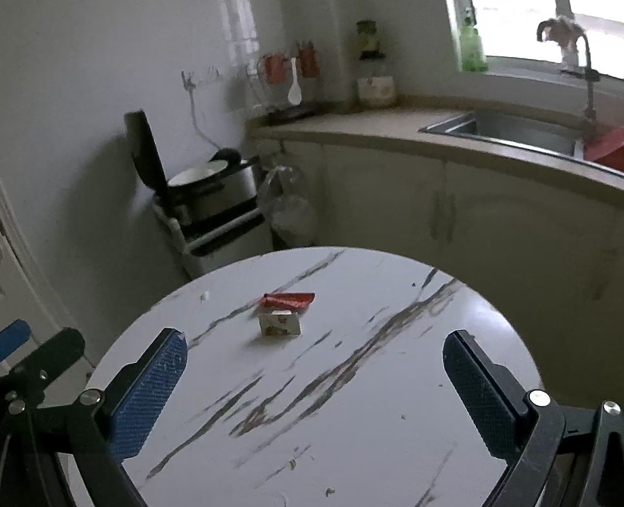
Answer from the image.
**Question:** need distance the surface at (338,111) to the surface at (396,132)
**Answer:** 544 millimeters.

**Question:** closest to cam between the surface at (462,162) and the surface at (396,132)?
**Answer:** The surface at (462,162).

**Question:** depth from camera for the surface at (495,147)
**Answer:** 568 millimeters.

